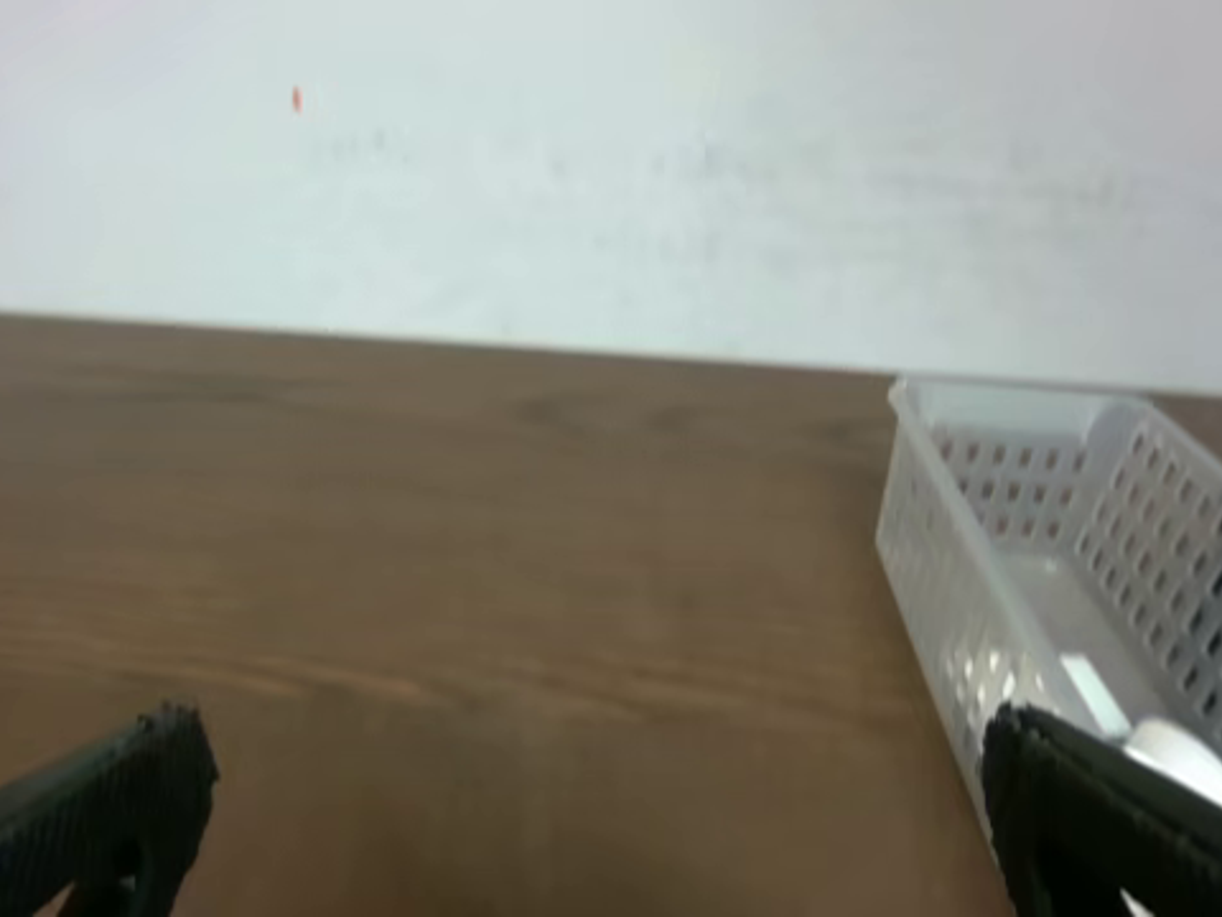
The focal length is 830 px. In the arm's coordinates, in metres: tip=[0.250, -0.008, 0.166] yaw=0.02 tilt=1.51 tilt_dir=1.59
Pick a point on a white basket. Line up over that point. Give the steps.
White basket: at (1078, 538)
Spot straight below the gripper: below the picture
Error right in the picture: about 0.260 m
Error up in the picture: about 0.278 m
Picture right, in the arm's axes = (cos(yaw), sin(yaw)) = (cos(0.02), sin(0.02)) = (1.000, 0.020)
Picture up, in the arm's axes = (-sin(yaw), cos(yaw)) = (-0.020, 1.000)
Move = error right * picture right + error up * picture up = 0.260 * (1.000, 0.020) + 0.278 * (-0.020, 1.000) = (0.254, 0.283) m
Target = tip + move = (0.250, -0.008) + (0.254, 0.283) = (0.504, 0.275) m
Distance to move = sqrt(0.254^2 + 0.283^2) = 0.380 m
Lined up already (within 0.02 m)? 0.380 >= 0.02, so no
